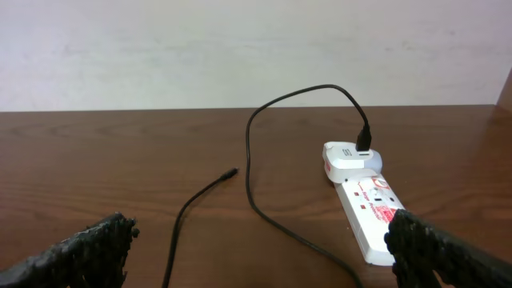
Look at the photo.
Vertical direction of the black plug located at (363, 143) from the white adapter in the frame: up
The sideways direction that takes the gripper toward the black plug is right.
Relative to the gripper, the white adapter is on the right.
